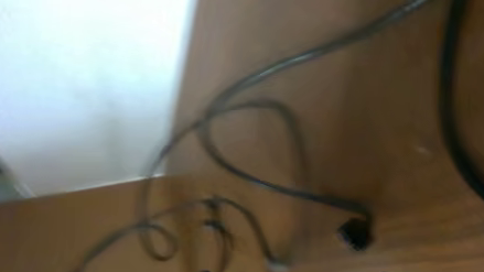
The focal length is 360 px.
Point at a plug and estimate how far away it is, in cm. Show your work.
Pixel: (356, 231)
Edges: (346, 220), (370, 244)
Apparent span = √((370 − 346)² + (244 − 220)²) = 34 px
Real span ≈ 2.5 cm
Depth = focal length × real span / apparent span = 360 × 2.5 / 34 = 26.5 cm
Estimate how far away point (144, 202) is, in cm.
111.4
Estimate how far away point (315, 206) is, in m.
0.30
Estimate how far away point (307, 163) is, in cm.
30.3
